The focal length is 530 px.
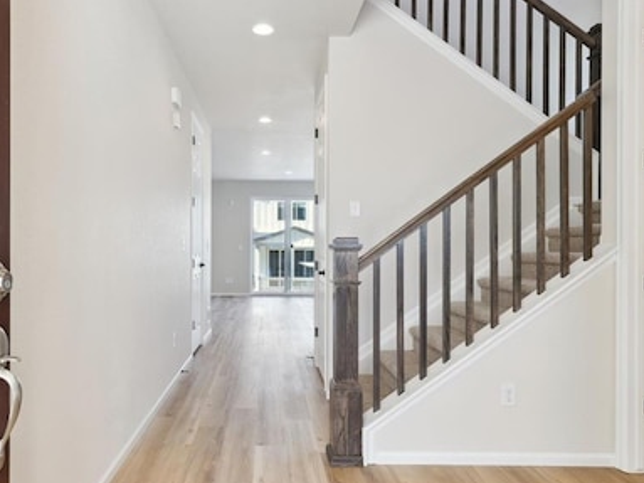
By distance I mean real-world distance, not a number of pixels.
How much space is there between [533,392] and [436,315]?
1.18 meters

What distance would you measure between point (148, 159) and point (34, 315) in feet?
5.65

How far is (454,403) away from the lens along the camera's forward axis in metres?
2.75

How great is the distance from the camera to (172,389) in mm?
3853

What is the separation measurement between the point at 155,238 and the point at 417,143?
6.41 ft

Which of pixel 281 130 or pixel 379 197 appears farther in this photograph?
pixel 281 130

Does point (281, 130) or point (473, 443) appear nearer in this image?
point (473, 443)

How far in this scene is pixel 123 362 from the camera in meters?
2.51

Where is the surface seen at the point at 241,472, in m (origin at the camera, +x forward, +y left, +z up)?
(2.50, 0.40, -1.12)

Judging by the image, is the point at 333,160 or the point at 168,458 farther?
the point at 333,160

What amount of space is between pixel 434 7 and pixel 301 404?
3455mm

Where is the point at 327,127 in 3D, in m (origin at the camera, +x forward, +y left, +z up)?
(3.92, -0.02, 0.83)

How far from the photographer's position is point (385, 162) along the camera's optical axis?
151 inches

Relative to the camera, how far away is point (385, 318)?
12.7 ft

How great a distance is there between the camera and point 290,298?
11.4 m

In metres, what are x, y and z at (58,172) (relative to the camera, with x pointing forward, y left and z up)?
(1.73, 0.91, 0.24)

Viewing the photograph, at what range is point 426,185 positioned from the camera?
3.88m

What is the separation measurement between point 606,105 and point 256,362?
3.52 meters

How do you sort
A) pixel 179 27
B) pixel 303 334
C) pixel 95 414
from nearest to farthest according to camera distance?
pixel 95 414
pixel 179 27
pixel 303 334

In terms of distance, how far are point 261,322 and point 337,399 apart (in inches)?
208

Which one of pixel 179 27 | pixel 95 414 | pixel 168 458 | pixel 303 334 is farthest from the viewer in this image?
pixel 303 334

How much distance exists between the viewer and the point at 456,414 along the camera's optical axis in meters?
2.75

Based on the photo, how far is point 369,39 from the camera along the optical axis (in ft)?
12.6
